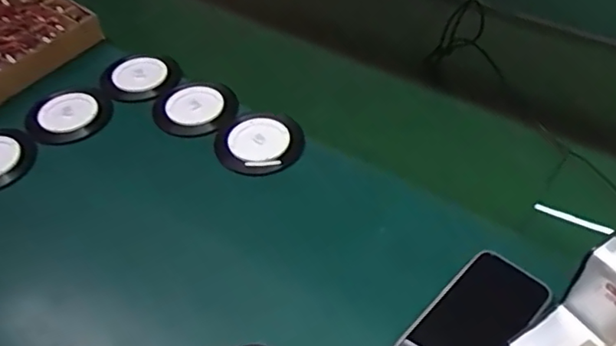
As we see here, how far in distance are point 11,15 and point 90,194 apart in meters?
0.332

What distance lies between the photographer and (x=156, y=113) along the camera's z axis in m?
0.715

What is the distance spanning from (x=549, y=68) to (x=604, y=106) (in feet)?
0.301

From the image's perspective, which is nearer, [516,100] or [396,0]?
[516,100]

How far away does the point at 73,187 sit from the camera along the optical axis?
66.8 cm

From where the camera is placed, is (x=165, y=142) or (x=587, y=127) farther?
(x=587, y=127)

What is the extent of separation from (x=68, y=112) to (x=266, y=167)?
26.8 cm

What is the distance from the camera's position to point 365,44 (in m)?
1.201

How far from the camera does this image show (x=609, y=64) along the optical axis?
2.414 feet

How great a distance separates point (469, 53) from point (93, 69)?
1.623 ft

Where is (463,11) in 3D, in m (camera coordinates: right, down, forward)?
(0.196, -0.204, 0.735)

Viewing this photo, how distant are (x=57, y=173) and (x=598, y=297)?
0.568m

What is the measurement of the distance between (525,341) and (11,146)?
58.8 centimetres

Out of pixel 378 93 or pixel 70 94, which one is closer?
pixel 378 93

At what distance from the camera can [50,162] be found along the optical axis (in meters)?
0.681

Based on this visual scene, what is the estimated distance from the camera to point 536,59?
734 mm

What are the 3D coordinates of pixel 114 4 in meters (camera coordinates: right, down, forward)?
(-0.362, -0.316, 1.089)

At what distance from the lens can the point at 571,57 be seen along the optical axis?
73.9 centimetres

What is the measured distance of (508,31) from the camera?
0.716 m

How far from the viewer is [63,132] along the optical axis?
0.699m

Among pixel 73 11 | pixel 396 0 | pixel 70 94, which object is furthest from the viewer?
pixel 396 0

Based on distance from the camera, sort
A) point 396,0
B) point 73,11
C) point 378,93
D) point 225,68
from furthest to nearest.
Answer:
1. point 396,0
2. point 225,68
3. point 73,11
4. point 378,93

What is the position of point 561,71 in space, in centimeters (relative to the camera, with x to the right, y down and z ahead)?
(32.4, -13.0, 74.5)
